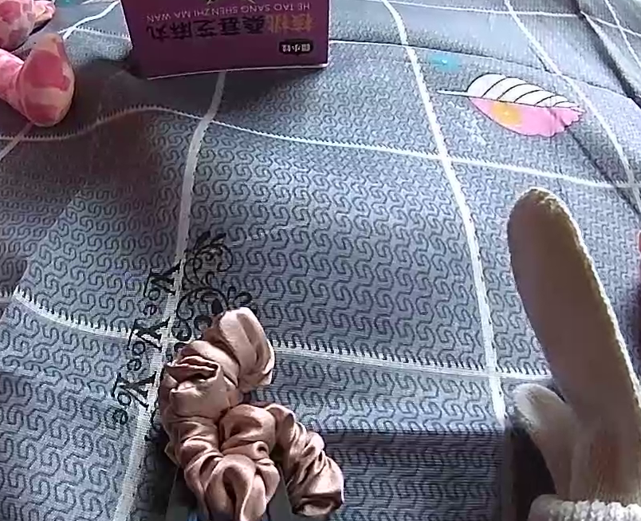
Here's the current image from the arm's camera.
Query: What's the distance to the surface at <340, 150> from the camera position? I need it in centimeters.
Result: Roughly 20.6 cm.
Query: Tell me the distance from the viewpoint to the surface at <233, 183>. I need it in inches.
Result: Roughly 7.1 in.
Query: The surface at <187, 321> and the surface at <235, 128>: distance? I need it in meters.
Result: Roughly 0.099 m.
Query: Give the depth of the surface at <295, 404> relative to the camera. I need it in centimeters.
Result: Roughly 13.3 cm.
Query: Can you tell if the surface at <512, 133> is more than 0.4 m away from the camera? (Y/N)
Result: N.
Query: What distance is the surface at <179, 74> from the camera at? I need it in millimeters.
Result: Roughly 243 mm.
